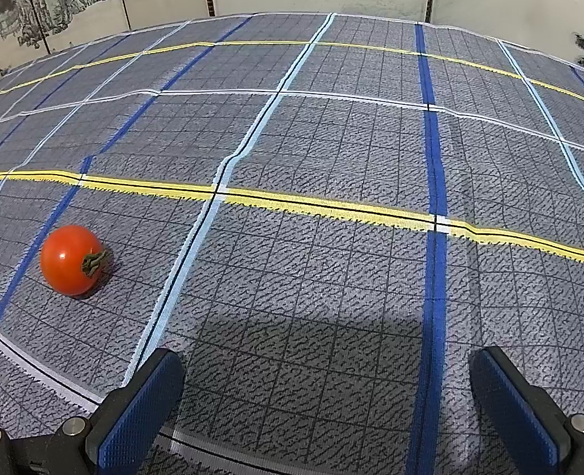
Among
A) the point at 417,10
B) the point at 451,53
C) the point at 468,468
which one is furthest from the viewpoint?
the point at 417,10

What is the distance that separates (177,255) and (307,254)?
57 mm

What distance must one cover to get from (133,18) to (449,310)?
1219mm

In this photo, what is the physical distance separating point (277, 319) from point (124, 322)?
64 mm

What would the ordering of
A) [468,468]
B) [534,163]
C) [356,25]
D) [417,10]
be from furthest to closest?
[417,10], [356,25], [534,163], [468,468]

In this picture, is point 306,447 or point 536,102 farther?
point 536,102

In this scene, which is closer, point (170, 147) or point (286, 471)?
point (286, 471)

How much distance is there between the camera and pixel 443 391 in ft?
0.320

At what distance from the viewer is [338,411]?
9.9 cm

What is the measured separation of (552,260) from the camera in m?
0.123

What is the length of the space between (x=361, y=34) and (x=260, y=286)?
0.299 metres

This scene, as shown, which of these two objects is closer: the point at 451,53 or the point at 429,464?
the point at 429,464

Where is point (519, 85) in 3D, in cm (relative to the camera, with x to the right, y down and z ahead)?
(19.8, -14.0, 23.3)

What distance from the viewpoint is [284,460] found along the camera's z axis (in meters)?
0.090

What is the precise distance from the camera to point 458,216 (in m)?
0.143

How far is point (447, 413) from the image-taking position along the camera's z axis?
3.66 inches

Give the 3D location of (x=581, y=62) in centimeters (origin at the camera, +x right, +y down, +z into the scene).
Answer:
(56.6, -36.7, 43.4)

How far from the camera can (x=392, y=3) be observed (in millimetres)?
574

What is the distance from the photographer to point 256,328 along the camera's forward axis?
120 millimetres

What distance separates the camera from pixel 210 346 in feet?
0.385

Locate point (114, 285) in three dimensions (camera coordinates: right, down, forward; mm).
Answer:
(-80, 20, 137)

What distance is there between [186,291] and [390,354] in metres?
0.082

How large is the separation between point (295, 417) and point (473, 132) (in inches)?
7.39
